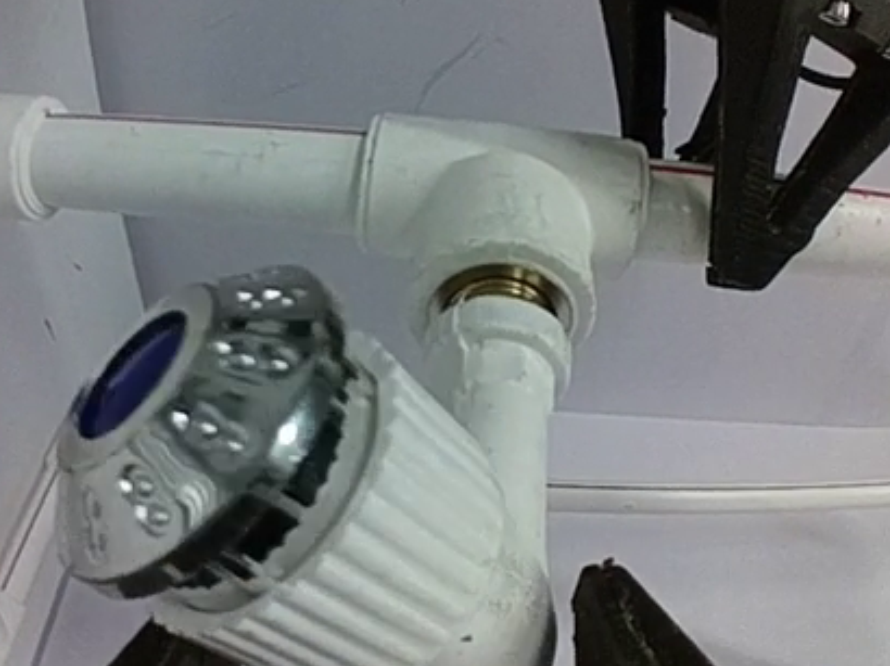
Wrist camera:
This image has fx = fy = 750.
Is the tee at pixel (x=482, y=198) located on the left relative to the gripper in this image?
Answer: no
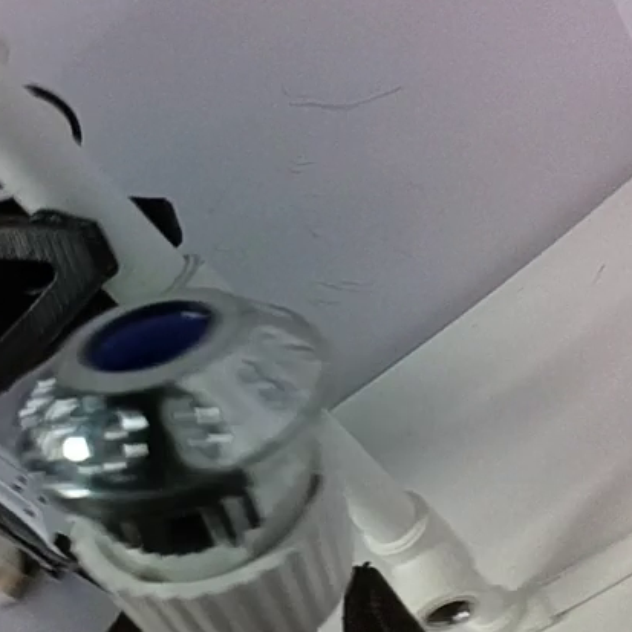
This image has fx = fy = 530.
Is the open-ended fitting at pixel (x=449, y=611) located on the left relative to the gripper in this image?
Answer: no
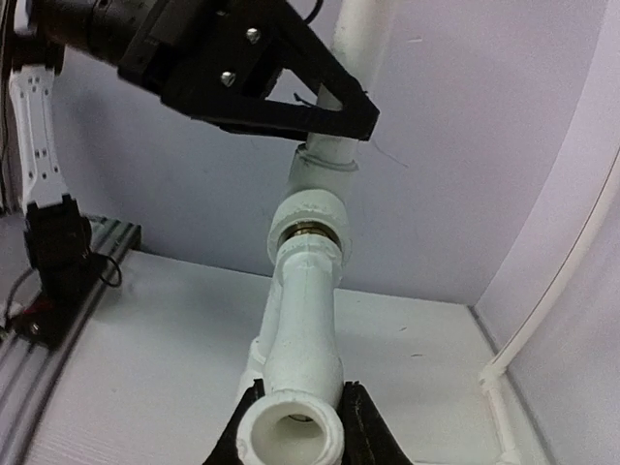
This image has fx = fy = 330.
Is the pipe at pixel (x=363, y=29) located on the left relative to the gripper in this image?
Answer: no
